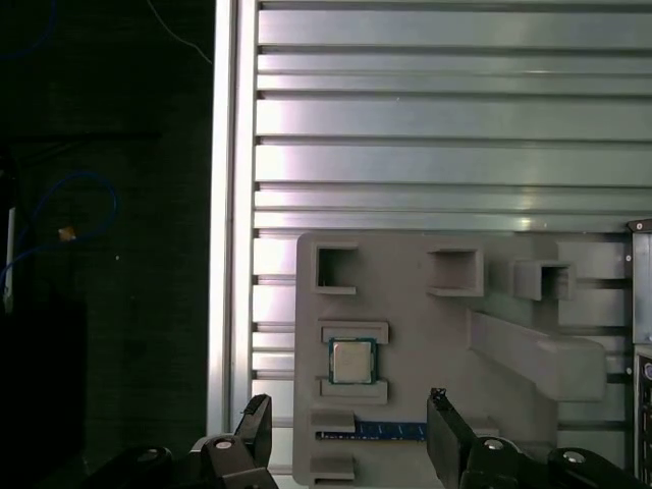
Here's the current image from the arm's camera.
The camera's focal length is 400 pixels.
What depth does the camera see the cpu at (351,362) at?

0.320m or so.

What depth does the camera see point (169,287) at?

1.226m or so.

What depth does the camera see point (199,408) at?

1.213m or so.

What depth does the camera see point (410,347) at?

0.334m or so.

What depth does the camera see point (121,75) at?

1.256m or so.

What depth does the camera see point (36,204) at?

1.234m or so.

